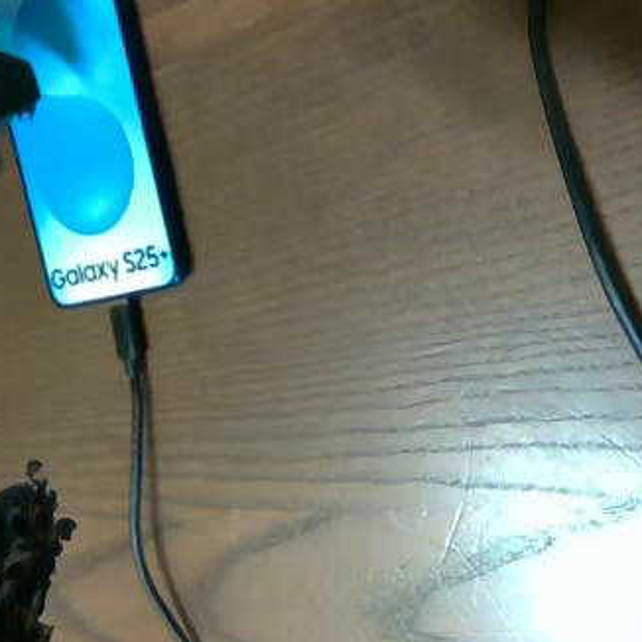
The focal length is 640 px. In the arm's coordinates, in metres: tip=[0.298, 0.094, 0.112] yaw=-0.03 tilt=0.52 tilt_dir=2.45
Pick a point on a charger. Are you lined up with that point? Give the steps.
Charger: at (130, 333)
Spot straight below the gripper: (504, 357)
Offset right in the image ≈ -0.152 m
Offset up in the image ≈ -0.005 m, ignoring height (the point only appears above the landing spot because of the viewpoint)
Image right, in the arm's axes = (cos(yaw), sin(yaw)) = (cos(-0.03), sin(-0.03)) = (1.000, -0.030)
Image up, in the arm's axes = (-sin(yaw), cos(yaw)) = (0.030, 1.000)
Move = offset right · image right + offset up · image up = -0.152 · (1.000, -0.030) + (-0.005) · (0.030, 1.000) = (-0.152, 0.000) m
Goal = tip + move = (0.298, 0.094) + (-0.152, 0.000) = (0.146, 0.094) m
Length of the move = √((-0.152)² + 0.000²) = 0.152 m
Lined up (within 0.02 m)? 0.152 ≥ 0.02, so no
